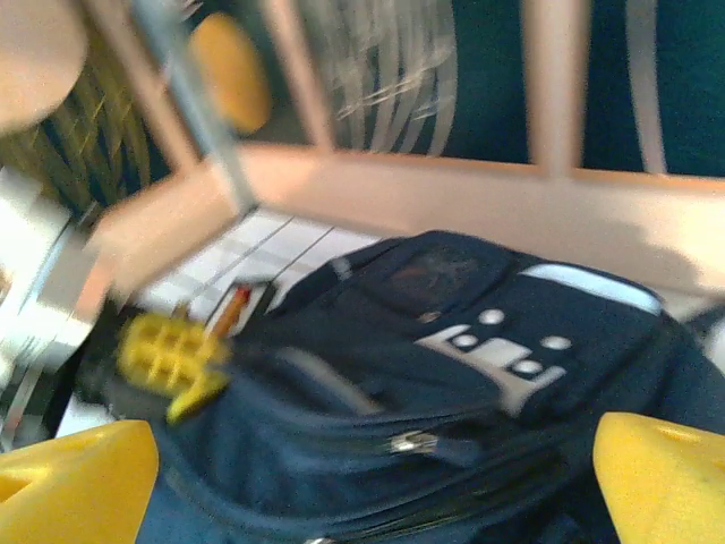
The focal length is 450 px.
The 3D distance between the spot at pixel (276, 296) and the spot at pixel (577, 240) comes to 378 millimeters.
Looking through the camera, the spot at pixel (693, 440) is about 75 millimeters away.
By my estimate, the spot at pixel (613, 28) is 370 millimeters from the camera.
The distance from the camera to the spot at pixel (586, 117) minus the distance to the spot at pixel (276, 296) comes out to -181 millimeters.
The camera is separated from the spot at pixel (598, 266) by 503 millimeters.
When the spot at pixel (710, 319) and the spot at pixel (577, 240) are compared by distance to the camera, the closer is the spot at pixel (710, 319).
